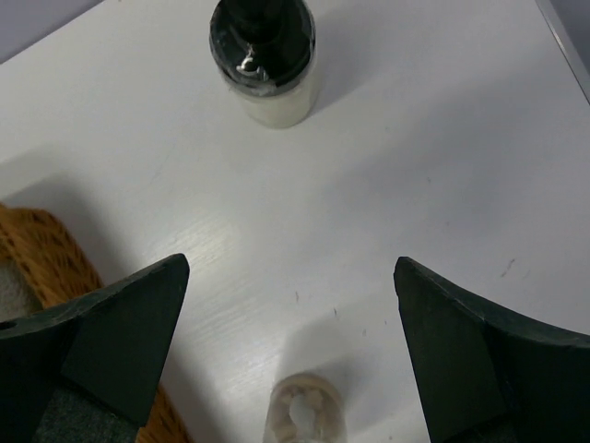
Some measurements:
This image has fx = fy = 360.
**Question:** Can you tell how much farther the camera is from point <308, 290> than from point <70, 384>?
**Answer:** 0.232 m.

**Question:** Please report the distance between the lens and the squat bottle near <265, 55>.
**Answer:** 0.186 m.

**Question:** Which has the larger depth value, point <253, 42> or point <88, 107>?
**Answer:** Point <88, 107>.

